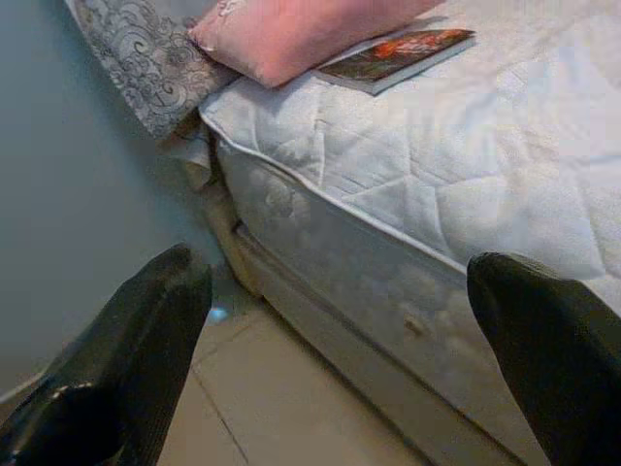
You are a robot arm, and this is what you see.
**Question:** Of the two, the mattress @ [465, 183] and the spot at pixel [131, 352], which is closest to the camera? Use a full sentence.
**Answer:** Of the mattress @ [465, 183] and the spot at pixel [131, 352], nearest the camera position is the spot at pixel [131, 352].

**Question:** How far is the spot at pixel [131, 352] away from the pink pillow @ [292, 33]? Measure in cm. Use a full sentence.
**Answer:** The vector from the spot at pixel [131, 352] to the pink pillow @ [292, 33] has a length of 61.1 cm.

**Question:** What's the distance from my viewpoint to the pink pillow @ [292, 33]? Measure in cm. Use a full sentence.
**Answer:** The distance from the camera to the pink pillow @ [292, 33] is 58.5 cm.

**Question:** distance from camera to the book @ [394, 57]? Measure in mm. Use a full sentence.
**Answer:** The distance between the lens and the book @ [394, 57] is 567 mm.

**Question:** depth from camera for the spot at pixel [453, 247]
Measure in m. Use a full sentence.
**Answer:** From the lens, the spot at pixel [453, 247] is about 0.329 m away.

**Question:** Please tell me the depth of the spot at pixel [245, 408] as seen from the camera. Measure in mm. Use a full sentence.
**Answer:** The spot at pixel [245, 408] has a depth from the camera of 855 mm.

